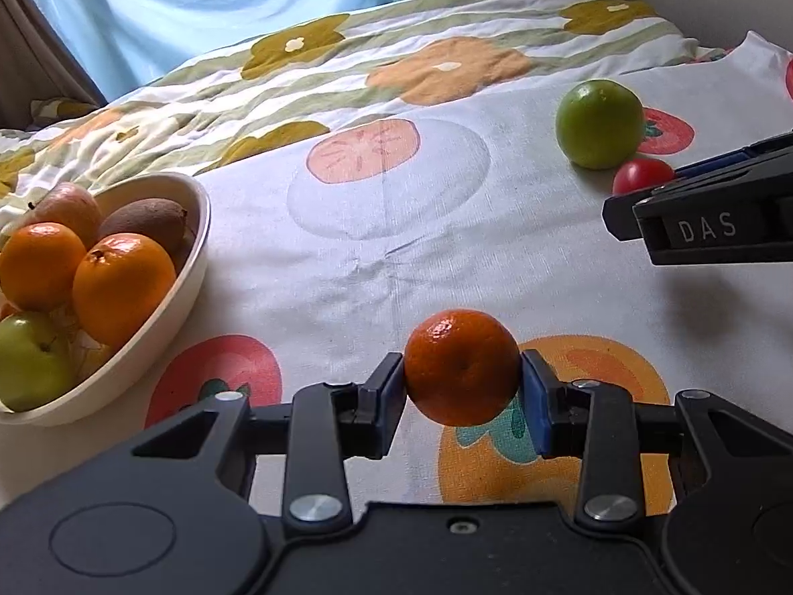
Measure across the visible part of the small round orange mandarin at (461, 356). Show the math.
Actual size ≈ 3.4 cm
Edges: (461, 308), (461, 426)
Size in pixels = 426 − 308 = 118 px
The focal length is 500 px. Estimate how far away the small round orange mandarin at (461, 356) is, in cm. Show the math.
Distance = focal length × actual size / size in pixels = 500 × 3.4 / 118 = 14.4 cm
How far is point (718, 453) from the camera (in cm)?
7.1
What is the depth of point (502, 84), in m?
0.79
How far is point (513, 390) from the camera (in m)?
0.14
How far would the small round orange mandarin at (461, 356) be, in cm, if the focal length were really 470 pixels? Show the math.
Distance = focal length × actual size / size in pixels = 470 × 3.4 / 118 = 13.5 cm
